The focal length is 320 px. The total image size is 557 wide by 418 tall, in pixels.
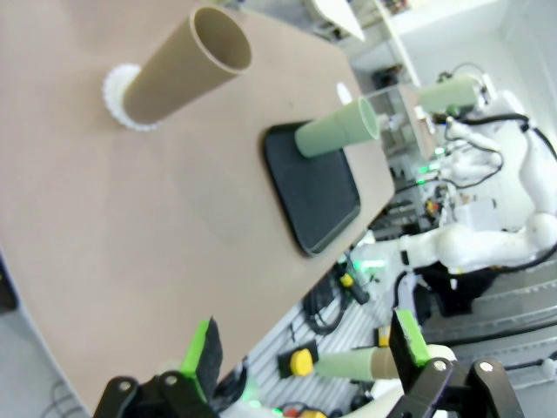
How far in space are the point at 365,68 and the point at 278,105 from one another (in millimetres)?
3755

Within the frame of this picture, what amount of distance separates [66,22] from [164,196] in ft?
0.964

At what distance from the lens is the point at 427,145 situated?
2217 mm

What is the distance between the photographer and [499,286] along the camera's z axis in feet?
9.723

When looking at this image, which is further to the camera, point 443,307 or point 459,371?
point 443,307

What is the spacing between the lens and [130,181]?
1.228 ft

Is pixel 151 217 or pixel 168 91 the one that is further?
pixel 151 217

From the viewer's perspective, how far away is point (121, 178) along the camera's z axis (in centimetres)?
36.3

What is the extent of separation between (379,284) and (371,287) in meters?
0.044

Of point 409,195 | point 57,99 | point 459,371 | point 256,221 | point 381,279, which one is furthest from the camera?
point 409,195

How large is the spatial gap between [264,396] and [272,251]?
35.0 cm

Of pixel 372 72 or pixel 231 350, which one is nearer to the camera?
pixel 231 350

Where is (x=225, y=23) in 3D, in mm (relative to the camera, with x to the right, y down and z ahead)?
(-51, -210, 299)

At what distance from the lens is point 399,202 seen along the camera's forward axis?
284.6cm

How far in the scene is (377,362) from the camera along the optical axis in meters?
0.664

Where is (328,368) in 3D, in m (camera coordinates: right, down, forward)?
(0.148, 0.401, 0.758)

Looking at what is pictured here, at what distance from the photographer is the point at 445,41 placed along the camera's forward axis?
10.140ft

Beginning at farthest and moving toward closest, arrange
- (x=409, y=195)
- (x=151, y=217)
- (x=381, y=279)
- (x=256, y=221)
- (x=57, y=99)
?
(x=409, y=195) > (x=381, y=279) > (x=256, y=221) > (x=151, y=217) > (x=57, y=99)

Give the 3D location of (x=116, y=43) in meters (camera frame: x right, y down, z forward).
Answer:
(-0.235, -0.260, 0.387)

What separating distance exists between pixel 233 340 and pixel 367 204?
23.53 inches

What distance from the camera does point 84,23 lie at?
1.102 feet

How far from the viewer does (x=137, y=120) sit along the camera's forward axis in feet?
1.198

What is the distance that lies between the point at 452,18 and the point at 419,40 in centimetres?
54.2
